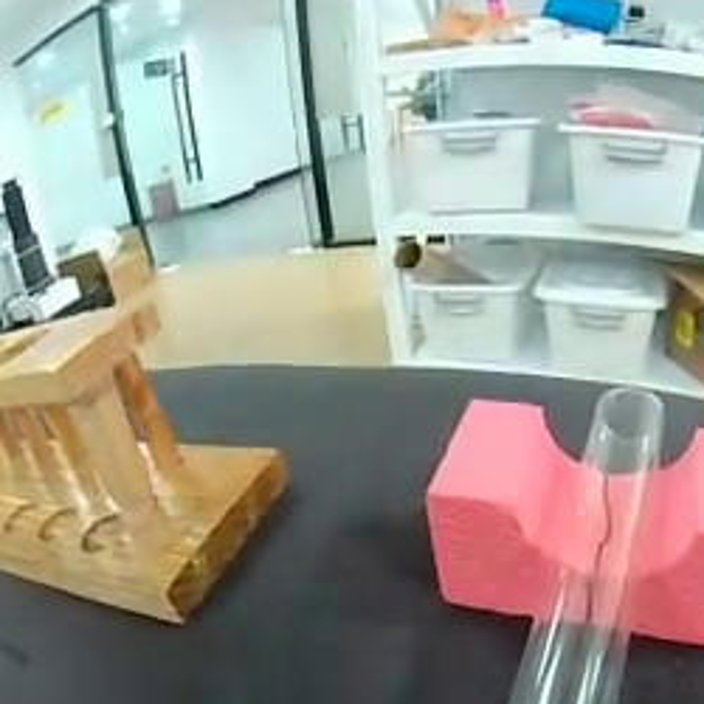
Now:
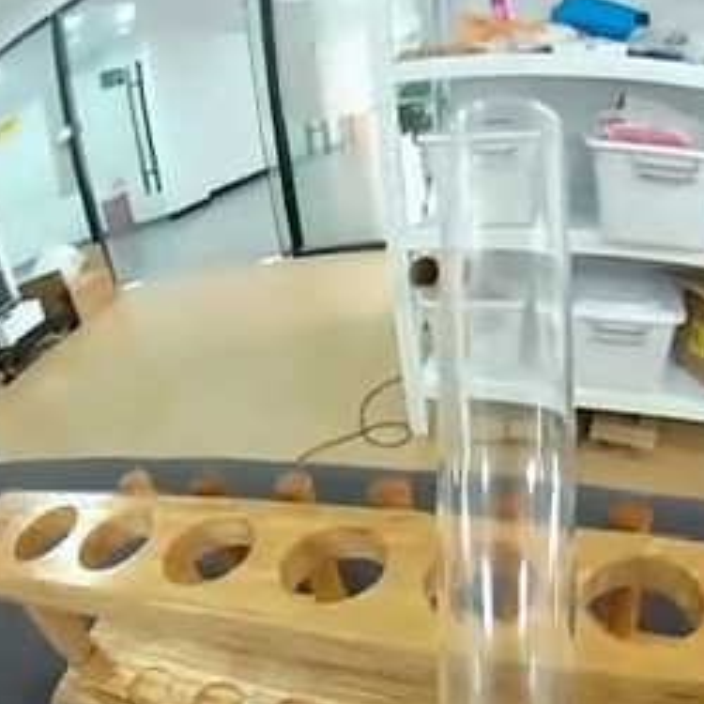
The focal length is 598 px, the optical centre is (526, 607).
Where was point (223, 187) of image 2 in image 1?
[267, 179]
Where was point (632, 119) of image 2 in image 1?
[600, 103]
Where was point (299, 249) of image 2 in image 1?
[329, 241]
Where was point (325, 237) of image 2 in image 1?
[353, 231]
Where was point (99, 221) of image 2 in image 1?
[141, 205]
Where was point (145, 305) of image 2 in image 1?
[178, 288]
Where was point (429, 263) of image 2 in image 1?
[412, 246]
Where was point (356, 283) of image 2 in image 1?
[378, 274]
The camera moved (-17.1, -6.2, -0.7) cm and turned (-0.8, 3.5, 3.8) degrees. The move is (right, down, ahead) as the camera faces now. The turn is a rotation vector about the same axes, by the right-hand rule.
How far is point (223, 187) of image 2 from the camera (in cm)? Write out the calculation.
Match in image 1: (267, 179)
Lens distortion: too large to triangulate
Depth ≈ 299.8 cm
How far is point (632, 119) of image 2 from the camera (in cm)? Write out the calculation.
Match in image 1: (600, 103)
Lens distortion: too large to triangulate
Depth ≈ 82.7 cm
